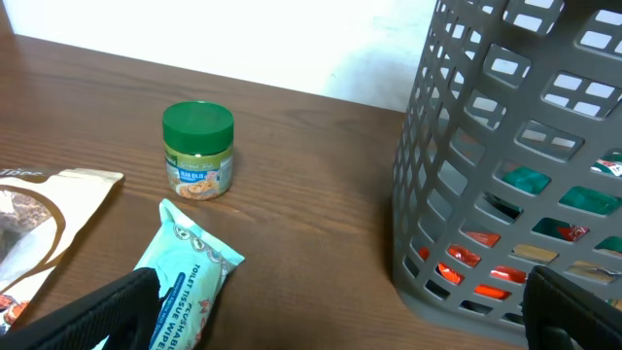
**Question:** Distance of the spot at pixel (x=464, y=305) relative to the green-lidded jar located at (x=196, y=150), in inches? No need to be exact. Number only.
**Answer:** 11

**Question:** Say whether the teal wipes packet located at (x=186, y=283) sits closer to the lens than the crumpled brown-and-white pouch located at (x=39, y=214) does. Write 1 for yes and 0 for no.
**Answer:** 1

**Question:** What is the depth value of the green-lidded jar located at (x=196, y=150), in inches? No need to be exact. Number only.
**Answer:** 11

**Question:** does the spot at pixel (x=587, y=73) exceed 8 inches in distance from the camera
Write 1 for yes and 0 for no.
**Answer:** 0

